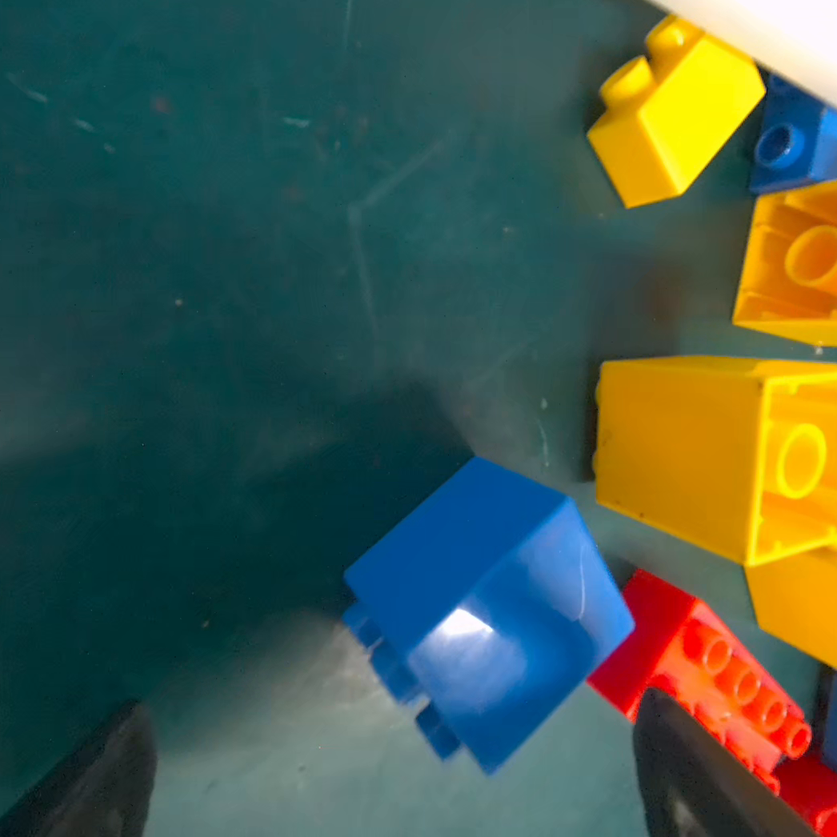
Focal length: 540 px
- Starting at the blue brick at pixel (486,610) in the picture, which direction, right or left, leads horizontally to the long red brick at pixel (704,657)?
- Right.
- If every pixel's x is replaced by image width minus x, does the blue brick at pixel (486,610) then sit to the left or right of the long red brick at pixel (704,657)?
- Right.
